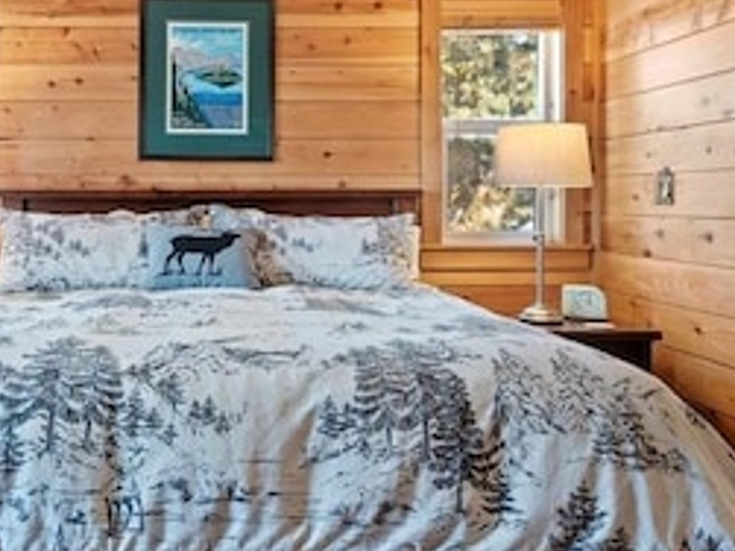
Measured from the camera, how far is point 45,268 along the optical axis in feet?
11.4

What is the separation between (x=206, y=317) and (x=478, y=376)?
0.74 m

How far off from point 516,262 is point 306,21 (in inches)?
53.8

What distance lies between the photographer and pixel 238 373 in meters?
2.00

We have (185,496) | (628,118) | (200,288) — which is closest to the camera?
(185,496)

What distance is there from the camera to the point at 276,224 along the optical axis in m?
3.76

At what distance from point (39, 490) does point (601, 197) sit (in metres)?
3.17

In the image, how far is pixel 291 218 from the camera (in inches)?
156

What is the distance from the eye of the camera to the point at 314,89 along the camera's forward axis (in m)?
4.30

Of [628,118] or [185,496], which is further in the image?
[628,118]

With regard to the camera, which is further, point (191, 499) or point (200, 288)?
point (200, 288)

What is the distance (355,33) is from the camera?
432 cm

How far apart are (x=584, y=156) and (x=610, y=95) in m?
0.53

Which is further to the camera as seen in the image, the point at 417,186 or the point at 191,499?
the point at 417,186

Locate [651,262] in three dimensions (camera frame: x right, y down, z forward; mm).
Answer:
(1050, -64, 4081)

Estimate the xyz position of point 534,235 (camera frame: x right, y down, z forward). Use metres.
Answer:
(0.69, -0.18, 4.51)

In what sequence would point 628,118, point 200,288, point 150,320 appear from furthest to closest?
point 628,118, point 200,288, point 150,320

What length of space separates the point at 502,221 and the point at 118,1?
192 cm

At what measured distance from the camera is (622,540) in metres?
2.03

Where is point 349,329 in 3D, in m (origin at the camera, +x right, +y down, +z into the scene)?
(-0.05, 0.12, 2.36)

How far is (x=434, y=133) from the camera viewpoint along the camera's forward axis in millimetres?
4398

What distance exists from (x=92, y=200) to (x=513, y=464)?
2604mm

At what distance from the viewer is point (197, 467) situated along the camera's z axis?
75.7 inches
